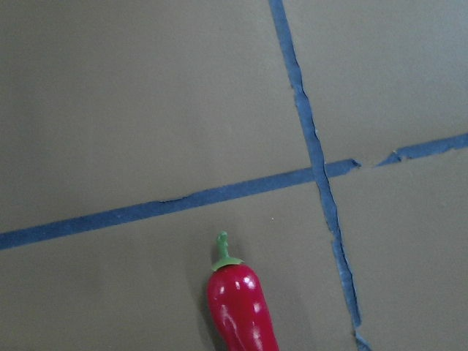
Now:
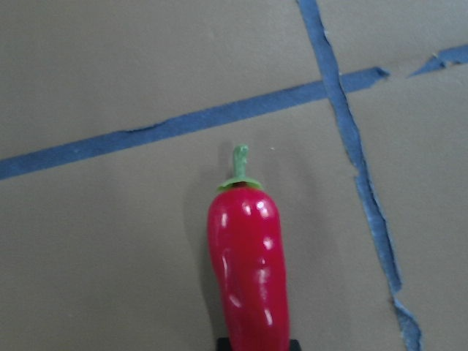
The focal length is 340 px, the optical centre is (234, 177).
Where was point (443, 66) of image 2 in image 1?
[400, 160]
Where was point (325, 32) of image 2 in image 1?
[316, 130]
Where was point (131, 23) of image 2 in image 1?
[165, 113]
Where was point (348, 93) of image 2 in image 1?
[330, 178]
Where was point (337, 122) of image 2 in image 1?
[321, 200]
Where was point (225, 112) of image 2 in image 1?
[238, 189]
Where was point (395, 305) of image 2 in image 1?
[356, 336]
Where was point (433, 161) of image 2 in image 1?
[388, 232]
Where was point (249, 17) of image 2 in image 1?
[258, 114]
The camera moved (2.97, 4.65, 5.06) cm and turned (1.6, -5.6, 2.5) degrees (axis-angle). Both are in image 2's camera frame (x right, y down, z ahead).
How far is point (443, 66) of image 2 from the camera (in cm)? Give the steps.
Same point in image 1: (400, 160)
Lens distortion: small
Corrected for the turn = (400, 160) rotated by (-1.6, 5.6, -2.5) degrees = (442, 160)
Shift in y = 160 - 66 = 94 px
Pixels from centre = 160 - 177 = -17 px
Depth = (focal length * move down - pixels from centre * move ahead) / shift = (340 * 4.65 - (-17) * 5.06) / 94 = (1581 - (-86.02)) / 94 = 1667.02 / 94 = 17.7 cm
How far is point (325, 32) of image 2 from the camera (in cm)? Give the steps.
Same point in image 1: (316, 130)
Lens distortion: small
Corrected for the turn = (316, 130) rotated by (-1.6, 5.6, -2.5) degrees = (350, 134)
Shift in y = 134 - 32 = 102 px
Pixels from centre = 134 - 177 = -43 px
Depth = (focal length * move down - pixels from centre * move ahead) / shift = (340 * 4.65 - (-43) * 5.06) / 102 = (1581 - (-217.58)) / 102 = 1798.58 / 102 = 17.6 cm
